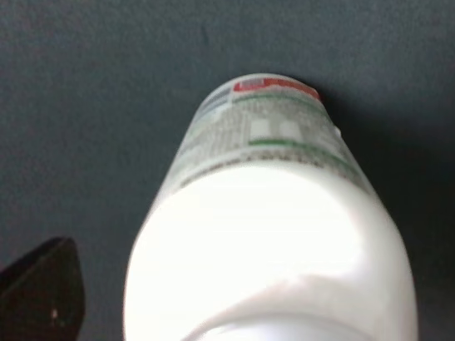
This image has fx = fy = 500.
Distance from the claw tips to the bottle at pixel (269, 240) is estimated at 4.7 centimeters.
